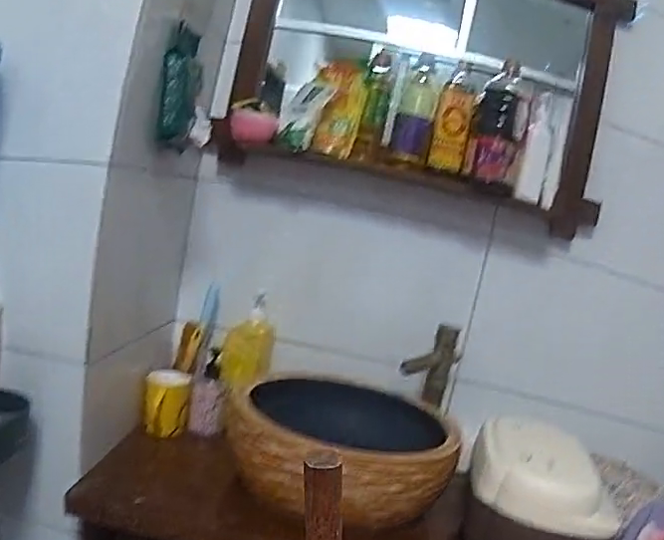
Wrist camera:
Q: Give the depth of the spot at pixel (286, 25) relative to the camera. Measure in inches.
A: I'd say 48.1 in.
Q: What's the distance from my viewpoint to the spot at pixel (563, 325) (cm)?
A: That's 120.8 cm.
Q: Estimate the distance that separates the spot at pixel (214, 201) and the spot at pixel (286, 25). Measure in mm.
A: Looks like 407 mm.
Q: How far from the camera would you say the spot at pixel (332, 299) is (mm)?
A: 1241 mm or so.
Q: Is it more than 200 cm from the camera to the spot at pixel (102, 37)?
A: no
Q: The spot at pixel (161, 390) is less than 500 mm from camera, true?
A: no
